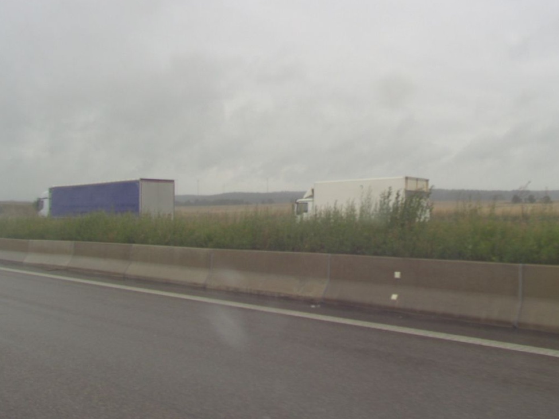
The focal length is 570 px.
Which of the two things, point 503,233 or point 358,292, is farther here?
point 358,292

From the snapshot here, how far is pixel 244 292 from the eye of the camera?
1148 centimetres

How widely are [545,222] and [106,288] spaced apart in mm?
9191

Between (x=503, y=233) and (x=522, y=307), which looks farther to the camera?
(x=503, y=233)

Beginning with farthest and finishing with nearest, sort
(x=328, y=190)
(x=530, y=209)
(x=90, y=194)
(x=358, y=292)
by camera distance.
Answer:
(x=90, y=194) > (x=328, y=190) > (x=358, y=292) > (x=530, y=209)

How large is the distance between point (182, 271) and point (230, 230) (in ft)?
4.83

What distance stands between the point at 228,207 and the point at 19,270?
9.24 metres

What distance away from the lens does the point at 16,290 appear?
12.9 meters

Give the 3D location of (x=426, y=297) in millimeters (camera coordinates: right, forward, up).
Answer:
(2237, 8535, -1300)

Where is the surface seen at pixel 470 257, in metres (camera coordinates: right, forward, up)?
(2.91, 8.50, -0.71)

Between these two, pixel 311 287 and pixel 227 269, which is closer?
pixel 311 287

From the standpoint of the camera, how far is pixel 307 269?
34.2 ft

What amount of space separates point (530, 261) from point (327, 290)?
3.60m

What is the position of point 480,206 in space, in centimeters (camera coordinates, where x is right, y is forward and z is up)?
(339, 941, 5)

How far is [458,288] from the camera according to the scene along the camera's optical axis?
8.18 meters

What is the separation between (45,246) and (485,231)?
15.1 m

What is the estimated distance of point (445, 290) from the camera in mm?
8358

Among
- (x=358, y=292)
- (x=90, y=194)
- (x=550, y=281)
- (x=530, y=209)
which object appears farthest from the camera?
(x=90, y=194)

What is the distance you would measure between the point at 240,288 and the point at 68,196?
36444 mm

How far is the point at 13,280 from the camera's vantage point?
15668mm

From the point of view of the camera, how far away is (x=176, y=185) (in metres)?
36.8

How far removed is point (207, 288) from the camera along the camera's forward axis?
1242 centimetres

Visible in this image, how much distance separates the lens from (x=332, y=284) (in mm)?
9981
